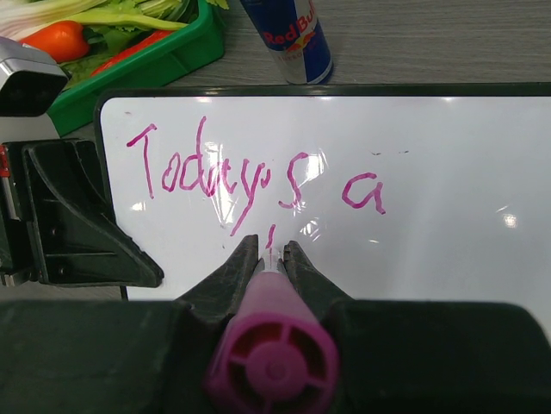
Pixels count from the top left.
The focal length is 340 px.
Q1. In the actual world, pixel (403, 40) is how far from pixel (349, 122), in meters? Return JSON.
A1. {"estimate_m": 0.220}

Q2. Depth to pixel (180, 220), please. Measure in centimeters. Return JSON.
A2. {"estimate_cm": 21.8}

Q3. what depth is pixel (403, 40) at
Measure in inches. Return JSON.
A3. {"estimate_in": 12.9}

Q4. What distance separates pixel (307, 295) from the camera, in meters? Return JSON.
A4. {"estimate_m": 0.085}

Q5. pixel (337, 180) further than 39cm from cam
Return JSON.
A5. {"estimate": false}

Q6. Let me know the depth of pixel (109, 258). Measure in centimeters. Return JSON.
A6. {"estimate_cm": 23.5}

